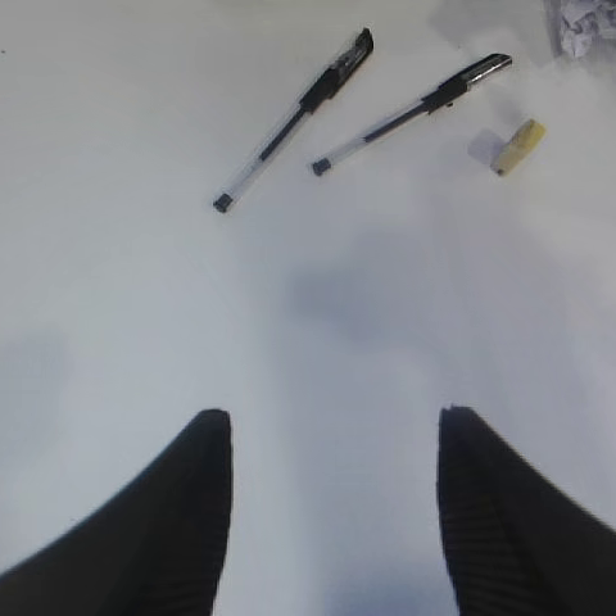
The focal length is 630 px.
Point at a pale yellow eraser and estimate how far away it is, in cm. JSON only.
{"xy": [528, 137], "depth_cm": 36.3}
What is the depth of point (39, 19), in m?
0.375
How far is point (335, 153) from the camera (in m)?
0.381
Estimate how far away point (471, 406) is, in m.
0.354
